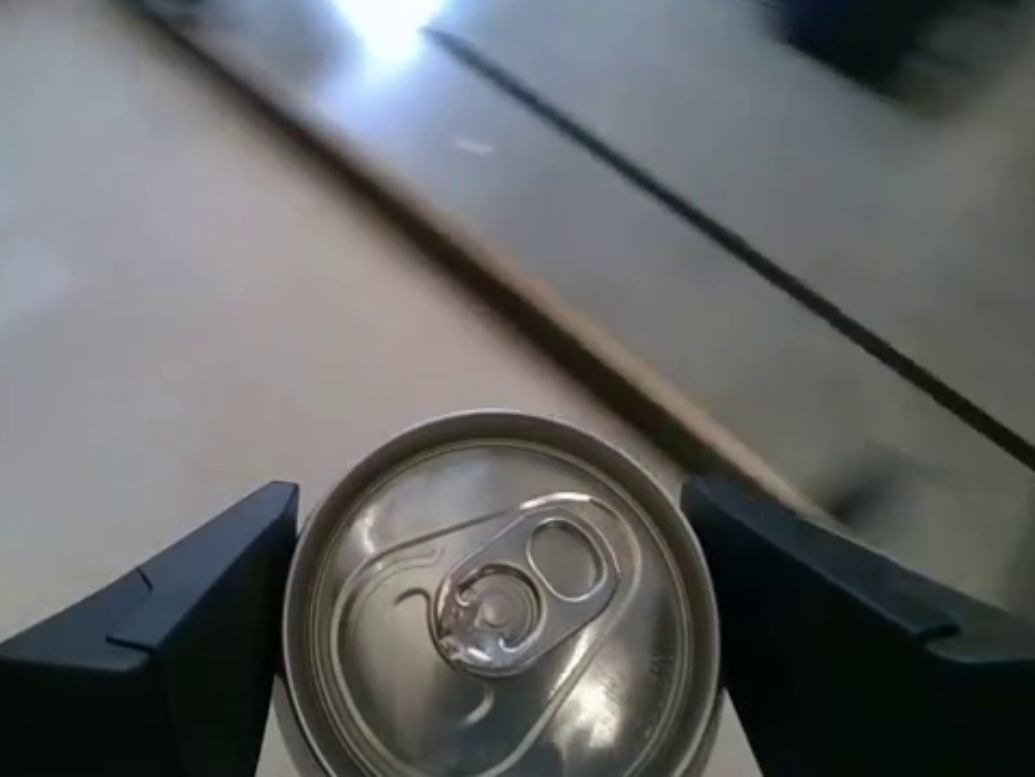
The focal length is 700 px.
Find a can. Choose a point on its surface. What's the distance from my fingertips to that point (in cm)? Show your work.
Where the fingertips would meet: pixel (493, 510), depth ≈ 10.9 cm
Can: pixel (499, 622), depth ≈ 9.1 cm
Forward = object depth - fingertip depth = 9.1 - 10.9 = -1.8 cm
Right of the fingertips ≈ -0.1 cm
Down from the fingertips ≈ 1.2 cm
Straight-line distance = √(forward² + right² + down²) = √((-1.8)² + (-0.1)² + 1.2²) = 2.2 cm
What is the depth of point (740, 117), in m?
2.004
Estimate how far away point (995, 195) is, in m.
2.014
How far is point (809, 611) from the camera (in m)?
0.071
